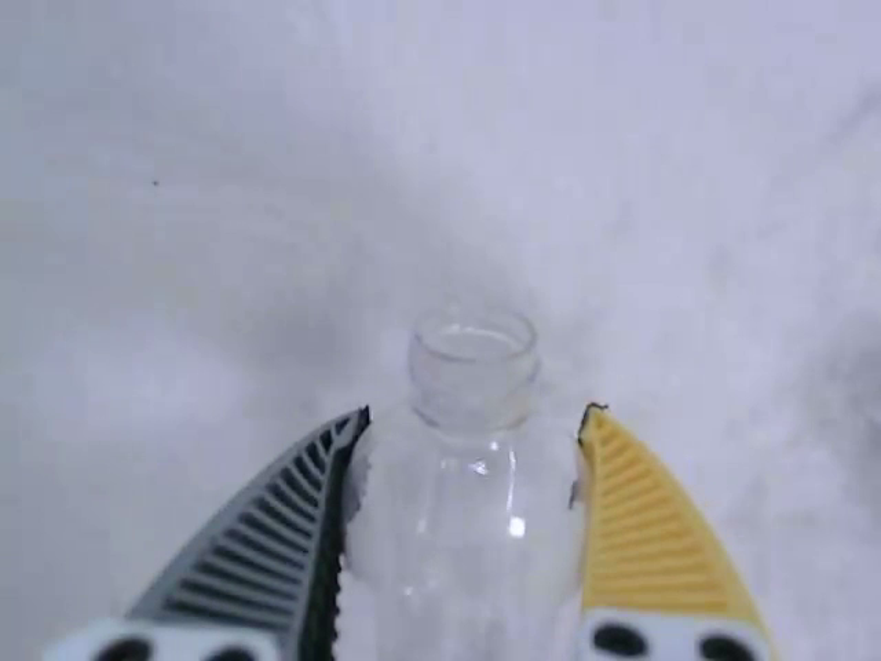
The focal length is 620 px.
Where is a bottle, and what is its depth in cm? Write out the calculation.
Position in the image: (465, 508)
Edge pixels: (346, 483), (582, 483)
Size in the image = 582 - 346 = 236 px
Real size ~ 5.1 cm
Distance from the camera = focal length * real size / size in the image = 620 * 5.1 / 236 = 13.4 cm
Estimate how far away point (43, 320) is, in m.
0.135
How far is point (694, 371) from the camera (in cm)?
13.8
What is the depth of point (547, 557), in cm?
12.5
